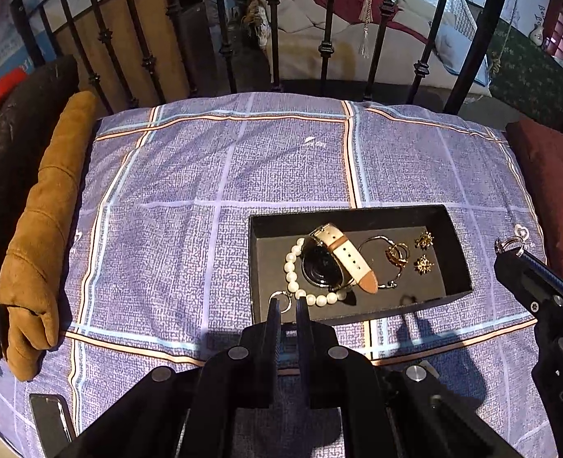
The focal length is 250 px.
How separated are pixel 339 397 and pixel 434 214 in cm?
23.0

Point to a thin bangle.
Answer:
(379, 258)

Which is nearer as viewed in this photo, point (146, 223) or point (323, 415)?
point (323, 415)

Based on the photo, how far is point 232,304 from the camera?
21.2cm

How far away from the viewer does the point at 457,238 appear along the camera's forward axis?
200 millimetres

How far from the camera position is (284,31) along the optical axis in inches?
34.08

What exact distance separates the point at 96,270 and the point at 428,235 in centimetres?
36.9

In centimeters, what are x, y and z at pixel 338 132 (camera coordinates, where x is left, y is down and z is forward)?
(-7.4, -12.7, 30.8)

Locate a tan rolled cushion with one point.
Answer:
[44,225]

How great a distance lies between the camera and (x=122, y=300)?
212 millimetres

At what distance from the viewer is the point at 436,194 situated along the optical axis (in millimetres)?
271

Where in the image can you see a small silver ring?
(279, 299)

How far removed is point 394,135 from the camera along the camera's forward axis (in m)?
0.317

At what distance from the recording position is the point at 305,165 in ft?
0.939

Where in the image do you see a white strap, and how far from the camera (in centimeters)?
[342,260], 17.7 centimeters

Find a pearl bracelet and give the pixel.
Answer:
(301,286)

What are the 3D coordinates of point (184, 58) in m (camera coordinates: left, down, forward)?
(0.243, -0.425, 0.489)

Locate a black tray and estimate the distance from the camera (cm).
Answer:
[355,213], 22.0 cm

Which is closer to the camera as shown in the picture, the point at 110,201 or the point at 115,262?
the point at 115,262

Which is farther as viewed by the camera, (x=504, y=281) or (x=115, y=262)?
(x=115, y=262)

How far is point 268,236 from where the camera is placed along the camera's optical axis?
24.5 centimetres

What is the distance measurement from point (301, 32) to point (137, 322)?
1.195m

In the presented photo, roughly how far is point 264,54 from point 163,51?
578 mm
